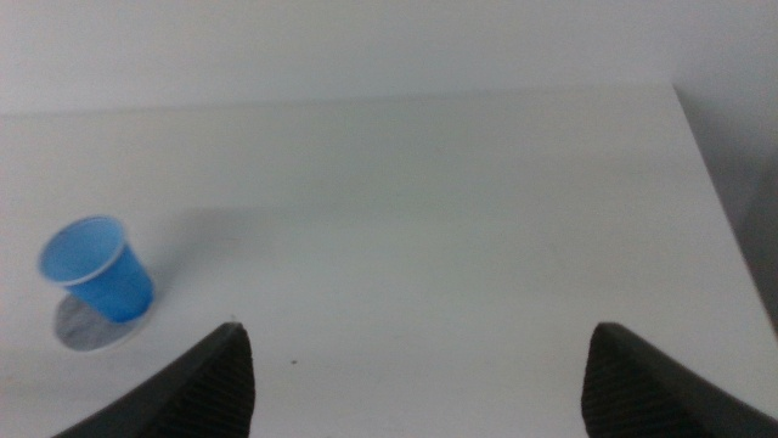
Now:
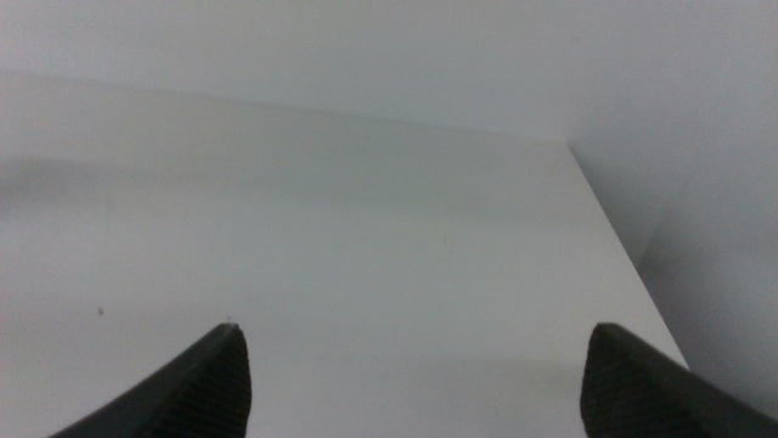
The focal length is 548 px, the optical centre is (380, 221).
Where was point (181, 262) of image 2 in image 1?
[333, 307]
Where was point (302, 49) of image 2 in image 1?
[388, 46]
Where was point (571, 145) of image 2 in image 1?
[676, 85]
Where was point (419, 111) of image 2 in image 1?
[511, 80]
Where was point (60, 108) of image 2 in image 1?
[193, 143]
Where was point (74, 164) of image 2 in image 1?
[225, 211]
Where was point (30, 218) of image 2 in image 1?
[211, 278]
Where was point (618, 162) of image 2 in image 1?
[728, 93]
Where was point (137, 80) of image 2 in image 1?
[247, 98]
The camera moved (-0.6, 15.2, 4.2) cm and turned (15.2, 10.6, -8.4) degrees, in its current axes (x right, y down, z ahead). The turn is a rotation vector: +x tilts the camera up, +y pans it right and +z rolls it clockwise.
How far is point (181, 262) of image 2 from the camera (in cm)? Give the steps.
Match in image 1: (333, 307)
Lens distortion: small
With the camera's turn undone = (333, 307) rotated by (-15.2, -10.6, 8.4) degrees = (194, 456)
Parallax in y = 456 - 262 = 194 px
Pixels from centre = 456 - 221 = 235 px
Depth = (focal length * move down - pixels from centre * move ahead) / parallax = (548 * 15.2 - 235 * 4.2) / 194 = (8329.6 - 987) / 194 = 7342.6 / 194 = 37.8 cm
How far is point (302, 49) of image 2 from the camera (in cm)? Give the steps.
Match in image 1: (388, 46)
Lens distortion: small
With the camera's turn undone = (388, 46) rotated by (-15.2, -10.6, 8.4) degrees = (302, 191)
Parallax in y = 191 - 49 = 142 px
Pixels from centre = 191 - 221 = -30 px
Depth = (focal length * move down - pixels from centre * move ahead) / parallax = (548 * 15.2 - (-30) * 4.2) / 142 = (8329.6 - (-126)) / 142 = 8455.6 / 142 = 59.5 cm
